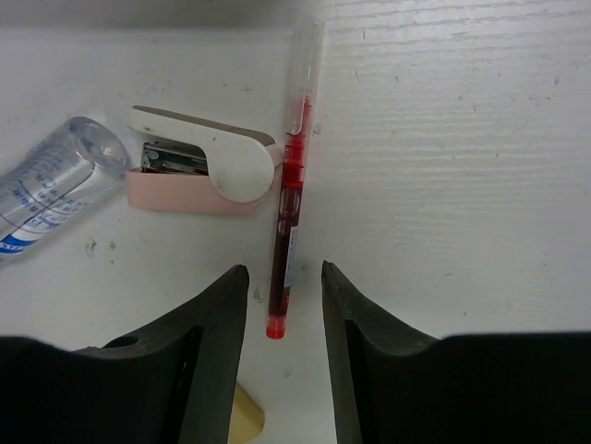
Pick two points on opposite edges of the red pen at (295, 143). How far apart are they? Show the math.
Real size ≈ 14.4 cm
Opposite edges: (271, 337), (311, 17)
Size in pixels = √((311 − 271)² + (337 − 17)²) = 322 px
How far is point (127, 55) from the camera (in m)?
0.158
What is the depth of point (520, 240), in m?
0.160
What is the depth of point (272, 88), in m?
0.155
